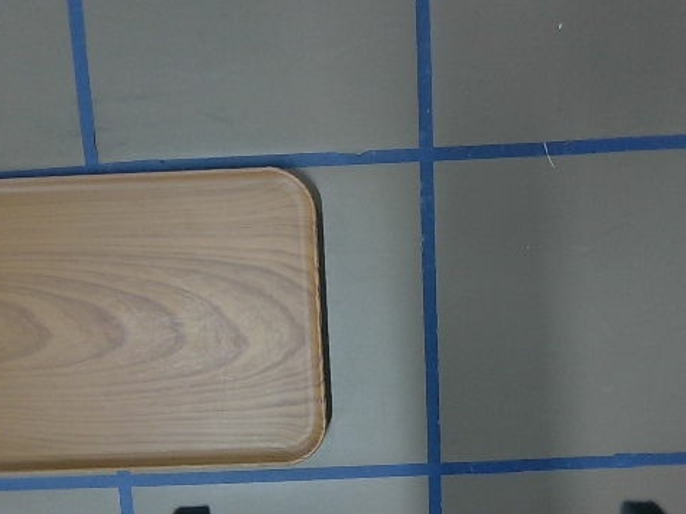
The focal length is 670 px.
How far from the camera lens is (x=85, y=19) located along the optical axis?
48.2 cm

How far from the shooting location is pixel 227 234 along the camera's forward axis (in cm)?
49.5

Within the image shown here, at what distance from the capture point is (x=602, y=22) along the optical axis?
0.467 meters

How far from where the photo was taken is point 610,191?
1.578 feet

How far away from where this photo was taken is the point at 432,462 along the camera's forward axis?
1.681 ft

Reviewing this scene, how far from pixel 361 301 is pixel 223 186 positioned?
0.432 feet

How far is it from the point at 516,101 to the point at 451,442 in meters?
0.259

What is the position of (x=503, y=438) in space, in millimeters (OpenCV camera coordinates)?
(123, 140, 508)

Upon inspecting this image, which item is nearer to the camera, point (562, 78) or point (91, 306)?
point (562, 78)

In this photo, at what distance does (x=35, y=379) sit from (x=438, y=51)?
1.272 ft

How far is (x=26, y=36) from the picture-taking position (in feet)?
1.593

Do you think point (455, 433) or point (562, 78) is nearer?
point (562, 78)

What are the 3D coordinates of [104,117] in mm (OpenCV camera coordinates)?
(-172, -100, 490)

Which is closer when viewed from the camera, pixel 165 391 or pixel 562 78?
pixel 562 78

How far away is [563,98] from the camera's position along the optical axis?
1.557 feet

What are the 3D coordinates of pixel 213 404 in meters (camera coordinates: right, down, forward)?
(-0.100, 0.114, 0.512)

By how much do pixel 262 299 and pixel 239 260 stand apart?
34 mm

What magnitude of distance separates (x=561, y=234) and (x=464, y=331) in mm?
101

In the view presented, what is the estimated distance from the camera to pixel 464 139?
481mm

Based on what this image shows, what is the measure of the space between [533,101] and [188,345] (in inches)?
12.22

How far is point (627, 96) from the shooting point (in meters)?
0.472
